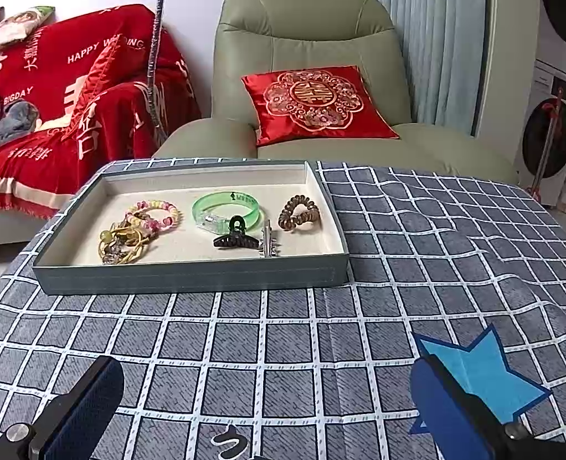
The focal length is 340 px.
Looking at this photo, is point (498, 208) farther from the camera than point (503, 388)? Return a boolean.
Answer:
true
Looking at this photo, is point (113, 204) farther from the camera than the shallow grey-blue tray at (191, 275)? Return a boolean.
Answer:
true
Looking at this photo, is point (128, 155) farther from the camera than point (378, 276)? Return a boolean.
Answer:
true
